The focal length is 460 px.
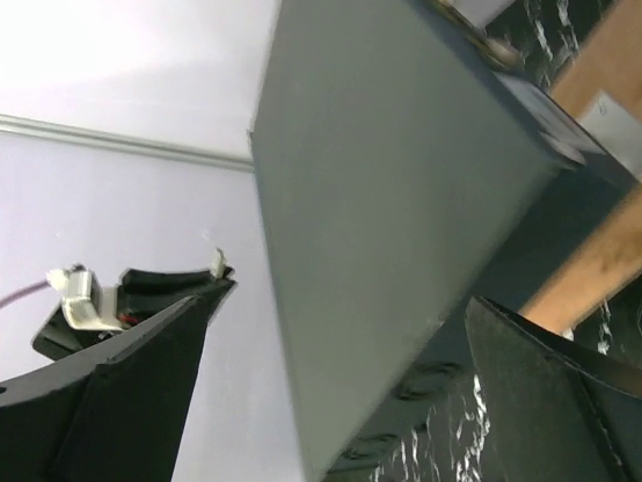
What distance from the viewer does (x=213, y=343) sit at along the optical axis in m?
1.042

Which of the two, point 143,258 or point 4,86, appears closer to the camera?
point 4,86

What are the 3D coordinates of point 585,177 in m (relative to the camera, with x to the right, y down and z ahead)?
(0.084, -0.020, 0.139)

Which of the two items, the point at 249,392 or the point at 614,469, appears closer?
the point at 614,469

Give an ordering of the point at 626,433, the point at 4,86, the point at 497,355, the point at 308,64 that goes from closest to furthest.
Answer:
the point at 626,433, the point at 497,355, the point at 308,64, the point at 4,86

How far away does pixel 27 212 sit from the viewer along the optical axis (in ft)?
3.167

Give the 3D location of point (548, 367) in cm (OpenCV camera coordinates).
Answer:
(4.6, 2.6, 8.9)

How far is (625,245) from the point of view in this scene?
0.415m

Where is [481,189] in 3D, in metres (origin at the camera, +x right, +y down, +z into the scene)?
(0.058, -0.019, 0.160)

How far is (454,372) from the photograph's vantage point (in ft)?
0.730

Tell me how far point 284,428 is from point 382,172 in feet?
3.152

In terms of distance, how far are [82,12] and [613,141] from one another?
718 mm

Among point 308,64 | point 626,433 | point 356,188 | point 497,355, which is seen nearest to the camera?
point 626,433

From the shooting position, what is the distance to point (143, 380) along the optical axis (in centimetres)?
10.1

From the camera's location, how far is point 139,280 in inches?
21.22

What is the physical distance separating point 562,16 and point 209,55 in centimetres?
52.8

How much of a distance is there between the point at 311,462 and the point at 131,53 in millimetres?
713

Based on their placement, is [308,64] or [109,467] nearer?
[109,467]

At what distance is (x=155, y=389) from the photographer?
0.107 metres

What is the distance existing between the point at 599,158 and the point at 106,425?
165 mm

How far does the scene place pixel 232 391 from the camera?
1036 millimetres

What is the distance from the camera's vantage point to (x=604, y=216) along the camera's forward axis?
0.512 ft

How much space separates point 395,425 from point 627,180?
0.176m
